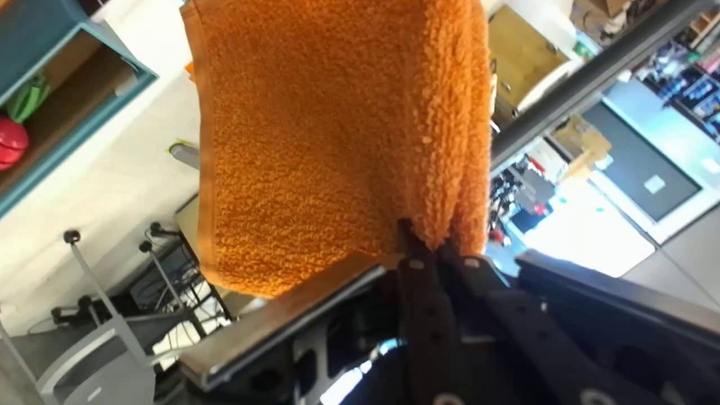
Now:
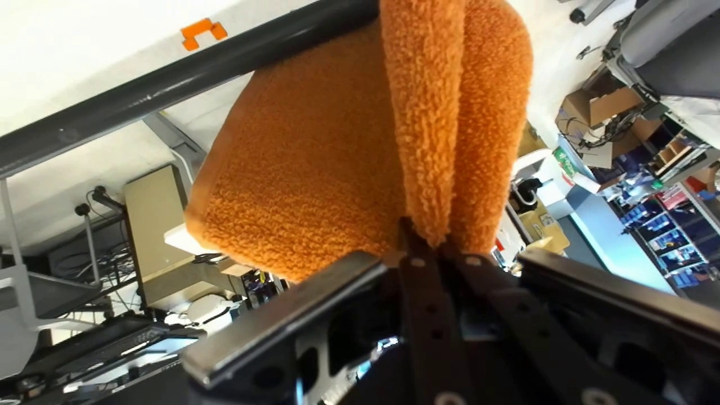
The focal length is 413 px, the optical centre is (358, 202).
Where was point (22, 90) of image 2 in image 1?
[64, 168]
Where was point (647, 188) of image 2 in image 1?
[683, 62]
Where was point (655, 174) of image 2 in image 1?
[689, 47]
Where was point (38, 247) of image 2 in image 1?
[119, 286]
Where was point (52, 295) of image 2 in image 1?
[150, 329]
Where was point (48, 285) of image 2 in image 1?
[144, 324]
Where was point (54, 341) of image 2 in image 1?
[166, 367]
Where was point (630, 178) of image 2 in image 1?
[663, 56]
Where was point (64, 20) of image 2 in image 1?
hidden
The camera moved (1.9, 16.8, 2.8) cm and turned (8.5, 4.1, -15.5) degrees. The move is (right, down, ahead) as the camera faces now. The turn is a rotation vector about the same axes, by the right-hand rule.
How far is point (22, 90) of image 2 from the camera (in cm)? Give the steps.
In image 1: (64, 168)
Lens distortion: small
Without the rotation = (64, 168) rotated by (-8.5, -4.1, 15.5) degrees = (35, 144)
Shift in y = 144 − 90 = 54 px
Pixels from centre = 144 − 202 = -58 px
Depth = (focal length × move down − pixels from centre × move ahead) / shift = (413 × 16.8 − (-58) × 2.8) / 54 = (6938.4 − (-162.4)) / 54 = 7100.8 / 54 = 131.5 cm
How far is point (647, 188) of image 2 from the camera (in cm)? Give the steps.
In image 1: (683, 62)
Lens distortion: small
Without the rotation = (683, 62) rotated by (-8.5, -4.1, 15.5) degrees = (647, 212)
Shift in y = 212 − 188 = 24 px
Pixels from centre = 212 − 202 = 10 px
Depth = (focal length × move down − pixels from centre × move ahead) / shift = (413 × 16.8 − 10 × 2.8) / 24 = (6938.4 − 28) / 24 = 6910.4 / 24 = 287.9 cm
